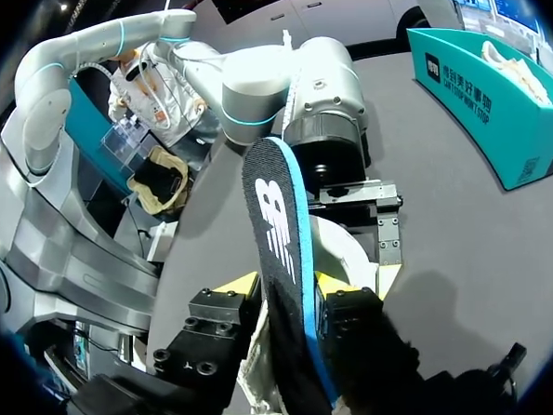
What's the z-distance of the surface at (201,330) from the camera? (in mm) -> ~68 millimetres
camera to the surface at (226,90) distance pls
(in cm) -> ~23.9 centimetres
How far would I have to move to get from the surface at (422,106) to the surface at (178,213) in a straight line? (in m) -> ~1.863 metres
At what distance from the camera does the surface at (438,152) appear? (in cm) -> ~21.2 centimetres
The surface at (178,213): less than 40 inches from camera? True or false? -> false
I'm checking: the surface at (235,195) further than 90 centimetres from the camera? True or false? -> false
